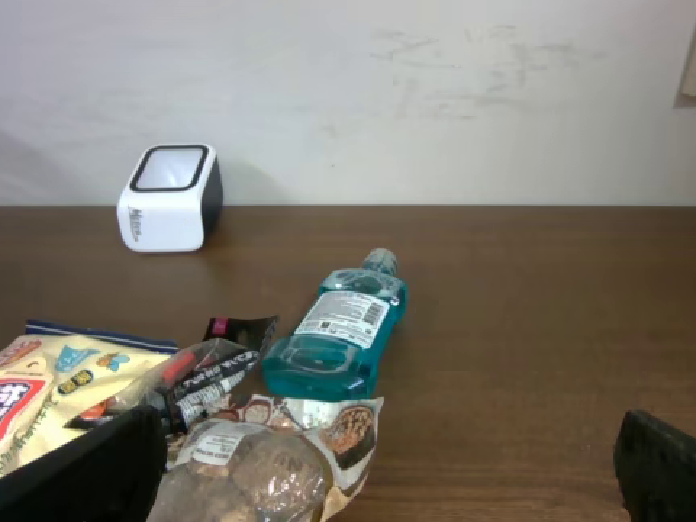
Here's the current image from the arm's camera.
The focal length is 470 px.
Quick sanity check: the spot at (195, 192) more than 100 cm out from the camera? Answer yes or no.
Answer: No.
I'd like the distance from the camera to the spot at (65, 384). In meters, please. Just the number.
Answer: 0.306
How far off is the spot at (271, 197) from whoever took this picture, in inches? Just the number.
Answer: 25.5
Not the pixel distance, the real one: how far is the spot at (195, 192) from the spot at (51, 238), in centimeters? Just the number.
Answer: 20.6
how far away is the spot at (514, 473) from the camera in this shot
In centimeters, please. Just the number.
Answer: 27.2
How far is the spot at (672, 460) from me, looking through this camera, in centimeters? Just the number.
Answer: 7.2
